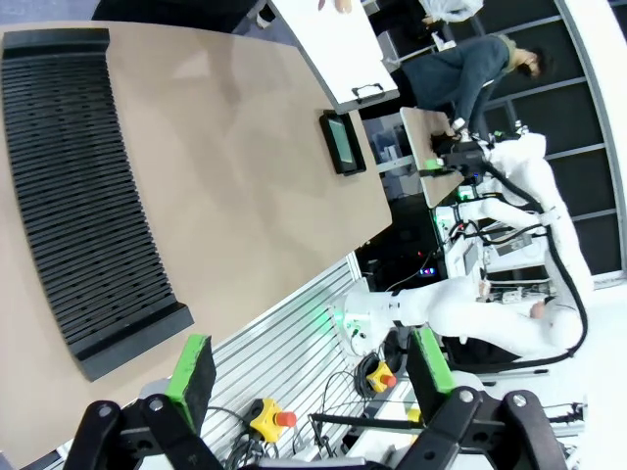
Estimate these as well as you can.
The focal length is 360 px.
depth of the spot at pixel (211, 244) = 23.1 inches
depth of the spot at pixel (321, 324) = 40.3 inches
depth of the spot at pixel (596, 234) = 149.1 inches
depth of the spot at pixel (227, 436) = 27.3 inches
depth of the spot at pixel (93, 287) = 15.4 inches
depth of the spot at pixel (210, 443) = 25.8 inches
